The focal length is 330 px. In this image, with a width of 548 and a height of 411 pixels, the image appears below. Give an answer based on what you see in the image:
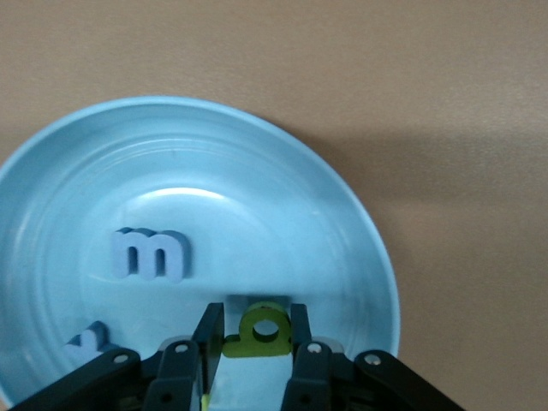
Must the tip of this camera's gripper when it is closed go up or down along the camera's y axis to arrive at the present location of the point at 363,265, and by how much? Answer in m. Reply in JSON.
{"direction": "up", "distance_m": 0.038}

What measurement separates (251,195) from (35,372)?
149mm

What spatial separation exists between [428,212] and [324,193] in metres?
0.054

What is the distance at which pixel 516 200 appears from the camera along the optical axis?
0.494ft

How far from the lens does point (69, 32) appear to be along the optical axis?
15.2cm

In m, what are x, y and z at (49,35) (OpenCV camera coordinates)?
(-0.106, -0.081, 0.153)

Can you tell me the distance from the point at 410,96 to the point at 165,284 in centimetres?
14.7

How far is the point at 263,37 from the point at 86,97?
3.48 inches

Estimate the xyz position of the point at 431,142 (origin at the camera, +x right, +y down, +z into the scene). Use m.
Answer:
(0.069, -0.030, 0.149)

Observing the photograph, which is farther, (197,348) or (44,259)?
(44,259)

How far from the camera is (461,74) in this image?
0.142 m

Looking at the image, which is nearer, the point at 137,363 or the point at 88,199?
the point at 137,363

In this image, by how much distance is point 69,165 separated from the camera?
0.151 metres

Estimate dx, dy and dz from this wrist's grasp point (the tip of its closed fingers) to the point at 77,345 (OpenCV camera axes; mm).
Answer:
(-95, 10, 9)

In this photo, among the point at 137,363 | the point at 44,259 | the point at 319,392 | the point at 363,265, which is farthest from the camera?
the point at 44,259

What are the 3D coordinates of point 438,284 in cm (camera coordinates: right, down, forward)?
(7.9, 3.7, 16.2)

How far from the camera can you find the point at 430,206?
0.154 meters

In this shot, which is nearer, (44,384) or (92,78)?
(92,78)

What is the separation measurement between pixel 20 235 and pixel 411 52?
0.654 ft

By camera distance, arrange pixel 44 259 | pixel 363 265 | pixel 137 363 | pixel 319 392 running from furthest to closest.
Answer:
pixel 44 259, pixel 363 265, pixel 137 363, pixel 319 392

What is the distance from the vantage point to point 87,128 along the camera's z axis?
13.9 centimetres

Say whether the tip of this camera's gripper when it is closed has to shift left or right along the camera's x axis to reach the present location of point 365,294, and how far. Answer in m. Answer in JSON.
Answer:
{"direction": "right", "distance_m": 0.050}

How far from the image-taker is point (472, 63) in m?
0.141

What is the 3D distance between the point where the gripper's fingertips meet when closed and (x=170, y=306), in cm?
4.7

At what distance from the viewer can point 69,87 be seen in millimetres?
157

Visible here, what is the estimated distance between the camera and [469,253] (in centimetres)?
15.7

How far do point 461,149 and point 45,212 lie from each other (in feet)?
0.646
